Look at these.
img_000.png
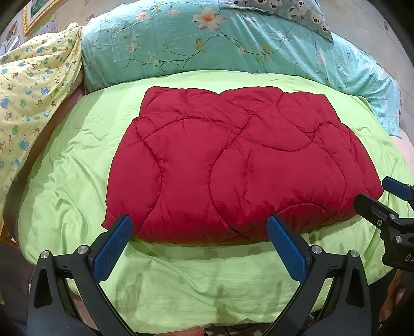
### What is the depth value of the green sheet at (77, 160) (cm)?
31.9 cm

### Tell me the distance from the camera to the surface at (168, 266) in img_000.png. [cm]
20.1 cm

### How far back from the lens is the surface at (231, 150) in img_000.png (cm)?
20.1 cm

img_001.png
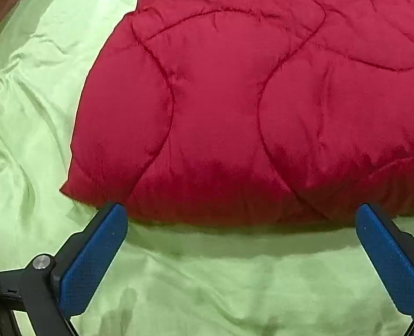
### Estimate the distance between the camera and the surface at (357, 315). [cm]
17.6 cm

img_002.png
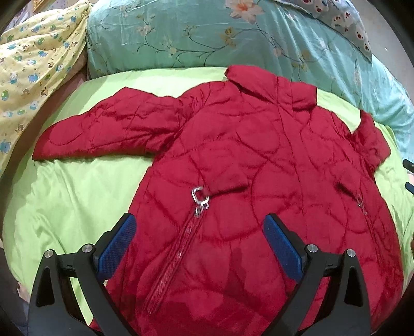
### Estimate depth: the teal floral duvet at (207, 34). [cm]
34.5 cm

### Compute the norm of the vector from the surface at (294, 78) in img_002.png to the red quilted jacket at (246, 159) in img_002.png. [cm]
43.4 cm

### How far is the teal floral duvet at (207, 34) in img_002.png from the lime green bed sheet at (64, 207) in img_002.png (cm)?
55.1 cm

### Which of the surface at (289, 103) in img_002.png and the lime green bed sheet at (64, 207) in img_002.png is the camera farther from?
The surface at (289, 103) in img_002.png

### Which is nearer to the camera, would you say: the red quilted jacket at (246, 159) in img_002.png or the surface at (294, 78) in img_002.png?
The red quilted jacket at (246, 159) in img_002.png

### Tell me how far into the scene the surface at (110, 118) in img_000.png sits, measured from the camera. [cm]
42.9 cm

